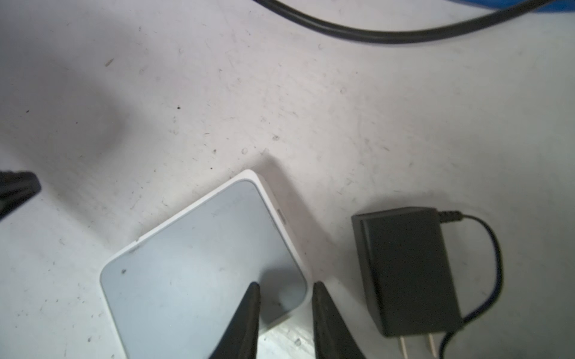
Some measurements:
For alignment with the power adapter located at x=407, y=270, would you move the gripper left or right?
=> right
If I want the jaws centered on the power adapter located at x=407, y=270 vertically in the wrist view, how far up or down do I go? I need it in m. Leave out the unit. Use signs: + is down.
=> -0.014
